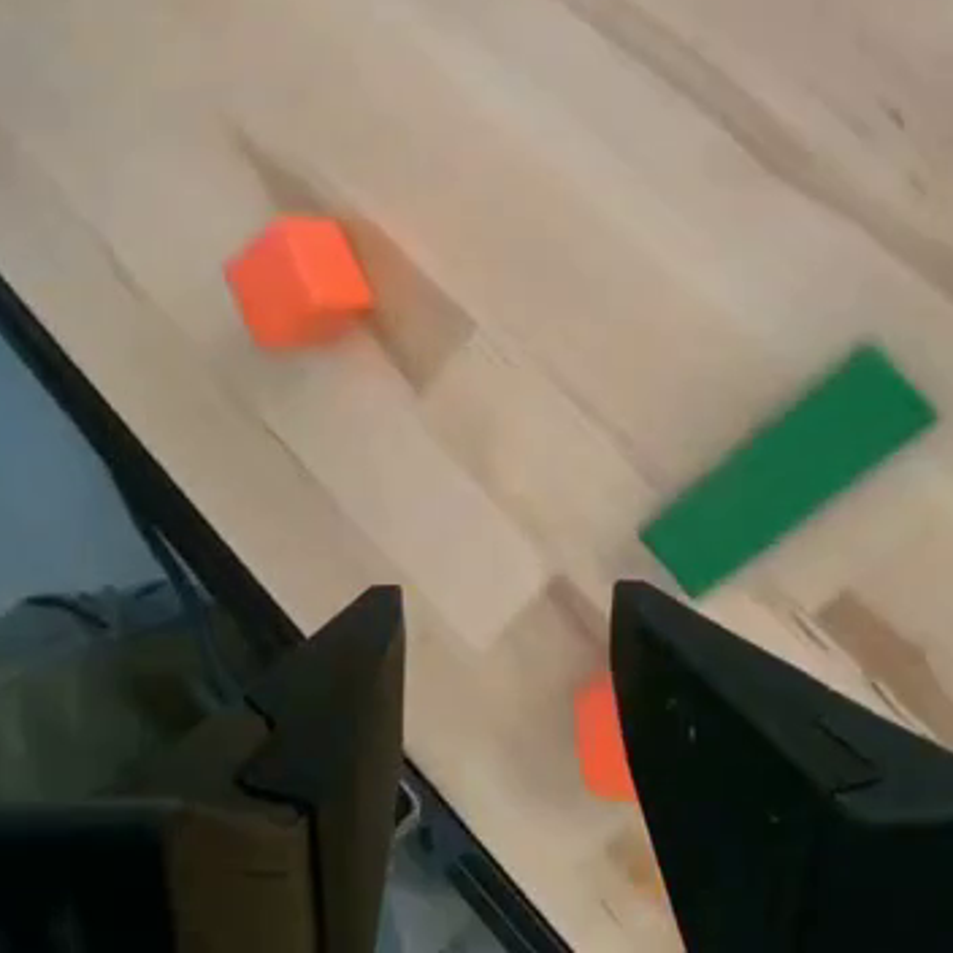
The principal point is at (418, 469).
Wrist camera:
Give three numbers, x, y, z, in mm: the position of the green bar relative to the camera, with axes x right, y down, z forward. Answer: (93, -1, 227)
